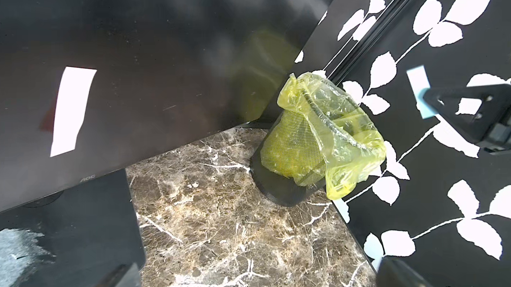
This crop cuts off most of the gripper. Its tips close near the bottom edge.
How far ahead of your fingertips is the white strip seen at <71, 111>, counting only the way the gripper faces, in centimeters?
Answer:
11.6
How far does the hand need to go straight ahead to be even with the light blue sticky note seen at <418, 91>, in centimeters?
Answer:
25.2
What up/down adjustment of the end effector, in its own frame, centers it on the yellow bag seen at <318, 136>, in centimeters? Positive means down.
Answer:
13.4
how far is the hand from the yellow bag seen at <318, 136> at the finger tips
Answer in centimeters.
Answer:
42.2
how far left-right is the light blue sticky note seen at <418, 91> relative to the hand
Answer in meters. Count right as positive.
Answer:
0.220
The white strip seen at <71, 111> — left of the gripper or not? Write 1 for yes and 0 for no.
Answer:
1
